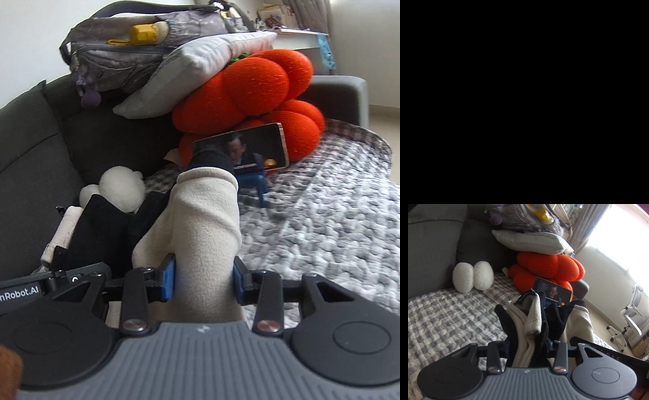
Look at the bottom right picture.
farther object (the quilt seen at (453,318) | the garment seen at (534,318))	The quilt.
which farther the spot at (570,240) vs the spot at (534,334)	The spot at (570,240).
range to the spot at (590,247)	1660 millimetres.
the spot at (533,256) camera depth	458 millimetres.
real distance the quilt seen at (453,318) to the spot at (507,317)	232 millimetres.
